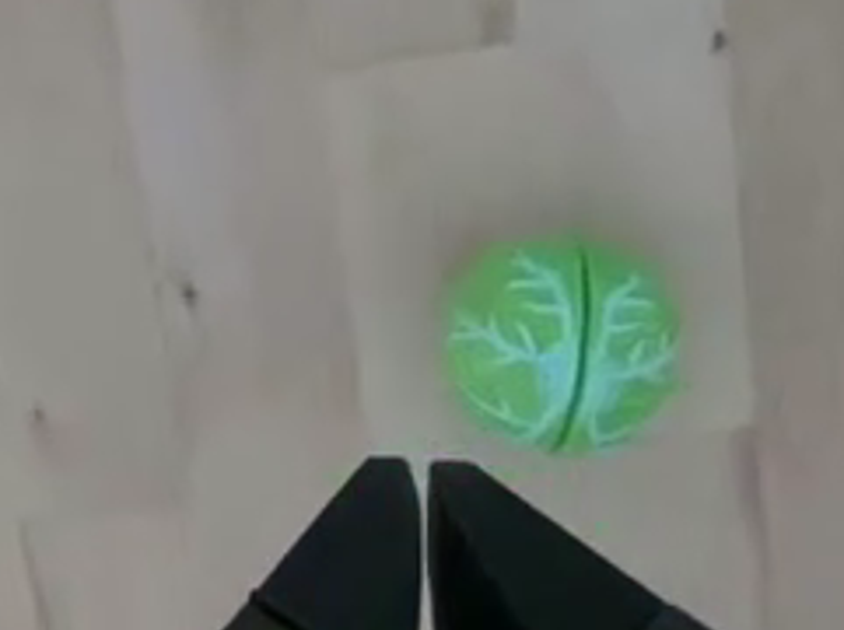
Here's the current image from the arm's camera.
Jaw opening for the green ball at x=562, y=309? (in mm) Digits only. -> 48
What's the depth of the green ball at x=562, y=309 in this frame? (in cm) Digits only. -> 23
